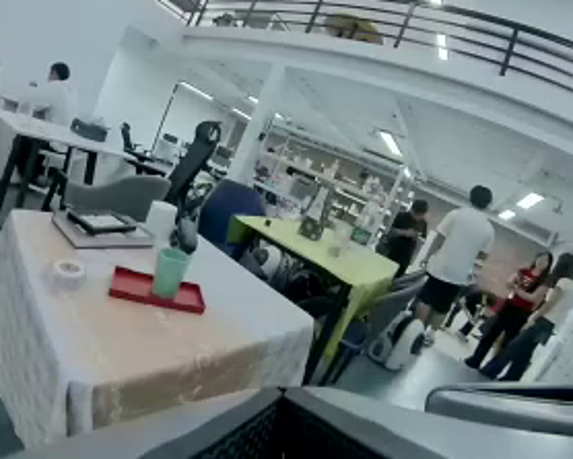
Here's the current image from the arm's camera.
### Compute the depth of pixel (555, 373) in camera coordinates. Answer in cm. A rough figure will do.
The depth is 283 cm.

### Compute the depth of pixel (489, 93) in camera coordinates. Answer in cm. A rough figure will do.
The depth is 268 cm.

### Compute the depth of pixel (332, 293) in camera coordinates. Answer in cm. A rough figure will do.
The depth is 191 cm.

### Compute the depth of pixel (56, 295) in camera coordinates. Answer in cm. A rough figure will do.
The depth is 45 cm.

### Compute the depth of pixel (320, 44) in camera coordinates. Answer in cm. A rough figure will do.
The depth is 351 cm.

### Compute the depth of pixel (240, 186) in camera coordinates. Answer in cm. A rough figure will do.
The depth is 184 cm.

